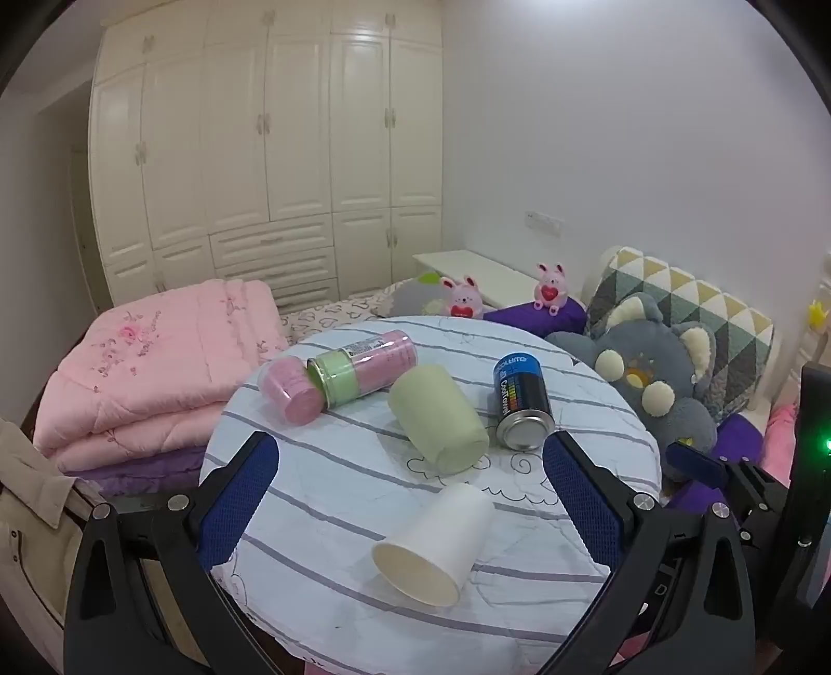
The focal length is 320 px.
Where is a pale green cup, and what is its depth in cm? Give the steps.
Location: (428, 404)
Edge pixels: (407, 371), (470, 467)
Span in pixels = sqrt((470 - 407)^2 + (467 - 371)^2) = 115 px
Actual span ≈ 11.9 cm
Distance = focal length * actual span / span in pixels = 320 * 11.9 / 115 = 33.1 cm
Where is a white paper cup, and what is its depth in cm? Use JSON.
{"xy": [428, 558], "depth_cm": 16.2}
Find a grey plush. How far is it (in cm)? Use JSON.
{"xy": [653, 352], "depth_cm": 67.3}
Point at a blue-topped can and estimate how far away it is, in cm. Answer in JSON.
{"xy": [526, 422], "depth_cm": 30.1}
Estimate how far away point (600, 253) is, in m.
1.138
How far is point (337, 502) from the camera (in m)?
0.271
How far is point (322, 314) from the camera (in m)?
1.581
